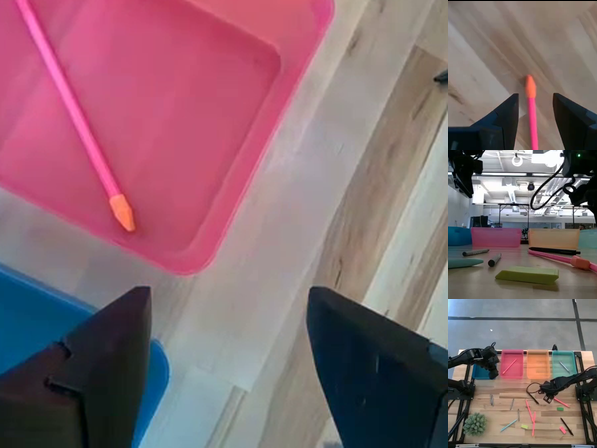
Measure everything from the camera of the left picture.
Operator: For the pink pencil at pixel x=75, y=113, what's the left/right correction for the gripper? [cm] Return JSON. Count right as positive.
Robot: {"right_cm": -9.4}
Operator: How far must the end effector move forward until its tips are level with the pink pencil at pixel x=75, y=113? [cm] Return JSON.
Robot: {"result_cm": 20.2}
